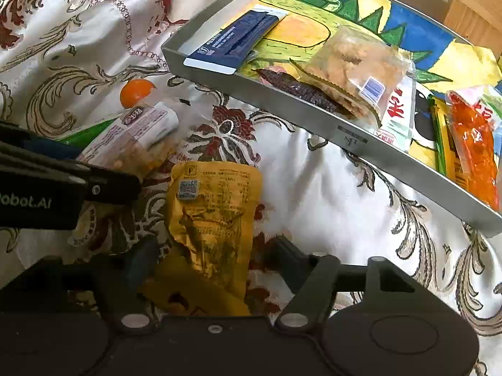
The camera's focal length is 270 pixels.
**Question:** Any idea how wide the yellow pouch located at column 211, row 198 is in cm?
**Answer:** 5.1

**Question:** Which lies at a shorter distance from the camera: the blue packet or the yellow pouch located at column 211, row 198?
**Answer:** yellow pouch

